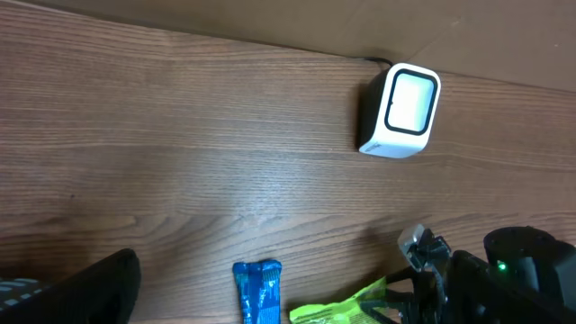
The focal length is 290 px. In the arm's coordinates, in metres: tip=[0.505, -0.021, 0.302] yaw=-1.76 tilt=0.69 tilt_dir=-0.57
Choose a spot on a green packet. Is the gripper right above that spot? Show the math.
Green packet: pixel (346, 307)
Spot straight below the gripper: (219, 226)
Offset right in the picture ≈ 0.168 m
Offset up in the picture ≈ -0.103 m
Picture right, in the arm's axes = (cos(yaw), sin(yaw)) = (cos(-1.76), sin(-1.76)) = (-0.188, -0.982)
Picture up, in the arm's axes = (-sin(yaw), cos(yaw)) = (0.982, -0.188)
Move = offset right × picture right + offset up × picture up = 0.168 × (-0.188, -0.982) + (-0.103) × (0.982, -0.188) = (-0.133, -0.146) m
New position = tip + move = (0.505, -0.021) + (-0.133, -0.146) = (0.372, -0.167) m
Distance to move = √((-0.133)² + (-0.146)²) = 0.197 m
Lined up (within 0.02 m)? 0.197 ≥ 0.02, so no
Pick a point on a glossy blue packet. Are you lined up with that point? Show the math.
Glossy blue packet: pixel (256, 274)
Spot straight below the gripper: (219, 226)
Offset right in the picture ≈ 0.048 m
Offset up in the picture ≈ -0.058 m
Picture right, in the arm's axes = (cos(yaw), sin(yaw)) = (cos(-1.76), sin(-1.76)) = (-0.188, -0.982)
Picture up, in the arm's axes = (-sin(yaw), cos(yaw)) = (0.982, -0.188)
Move = offset right × picture right + offset up × picture up = 0.048 × (-0.188, -0.982) + (-0.058) × (0.982, -0.188) = (-0.066, -0.036) m
New position = tip + move = (0.505, -0.021) + (-0.066, -0.036) = (0.439, -0.057) m
Distance to move = √((-0.066)² + (-0.036)²) = 0.075 m
Lined up (within 0.02 m)? 0.075 ≥ 0.02, so no
